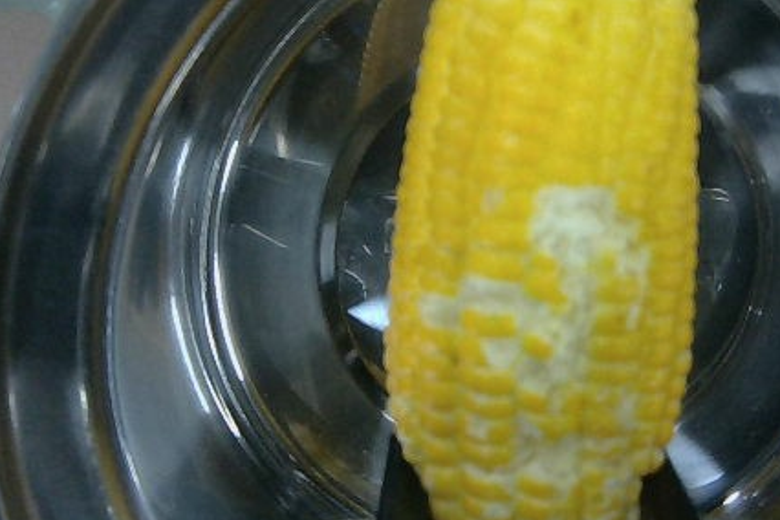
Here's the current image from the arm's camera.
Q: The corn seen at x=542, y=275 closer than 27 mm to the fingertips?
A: No.
